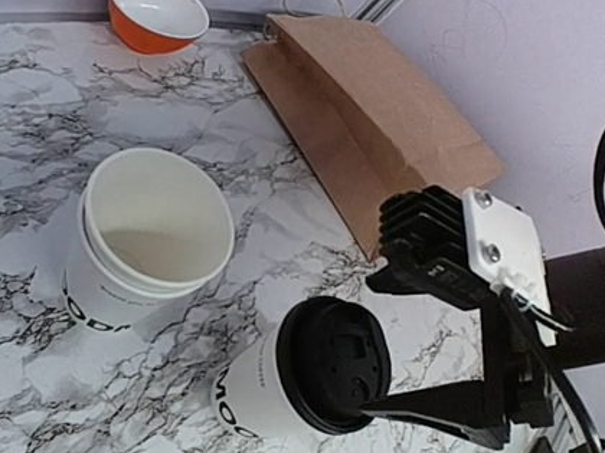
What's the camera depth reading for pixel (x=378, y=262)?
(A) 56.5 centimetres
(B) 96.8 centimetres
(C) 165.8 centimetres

(A) 56.5 centimetres

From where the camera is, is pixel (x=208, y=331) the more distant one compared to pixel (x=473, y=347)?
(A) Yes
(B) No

(B) No

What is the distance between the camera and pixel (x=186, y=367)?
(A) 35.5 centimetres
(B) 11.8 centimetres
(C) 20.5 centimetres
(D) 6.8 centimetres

(A) 35.5 centimetres

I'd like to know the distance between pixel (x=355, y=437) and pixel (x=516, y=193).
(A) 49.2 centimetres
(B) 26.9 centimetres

(A) 49.2 centimetres

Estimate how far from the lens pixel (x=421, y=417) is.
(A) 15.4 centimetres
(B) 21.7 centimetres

(B) 21.7 centimetres

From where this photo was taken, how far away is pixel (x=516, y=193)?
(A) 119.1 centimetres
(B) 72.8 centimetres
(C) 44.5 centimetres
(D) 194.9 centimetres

(B) 72.8 centimetres

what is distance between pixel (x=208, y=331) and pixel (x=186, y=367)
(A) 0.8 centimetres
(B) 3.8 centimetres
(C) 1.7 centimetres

(B) 3.8 centimetres

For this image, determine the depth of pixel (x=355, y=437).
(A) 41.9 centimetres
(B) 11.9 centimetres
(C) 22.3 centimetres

(A) 41.9 centimetres

